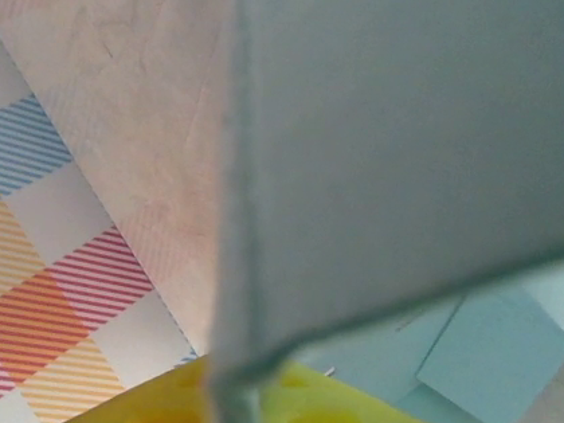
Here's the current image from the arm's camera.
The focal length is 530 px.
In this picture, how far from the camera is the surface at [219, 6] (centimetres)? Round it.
22 centimetres from the camera.

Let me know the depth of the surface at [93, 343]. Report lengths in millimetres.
I'd say 566 millimetres.

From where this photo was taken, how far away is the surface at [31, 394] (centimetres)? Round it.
That's 53 centimetres.

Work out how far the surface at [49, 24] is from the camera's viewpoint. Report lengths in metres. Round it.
Looks like 0.38 metres.

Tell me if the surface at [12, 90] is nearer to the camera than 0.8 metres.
yes

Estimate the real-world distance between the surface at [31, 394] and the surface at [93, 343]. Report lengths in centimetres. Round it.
Around 8 centimetres, point to point.

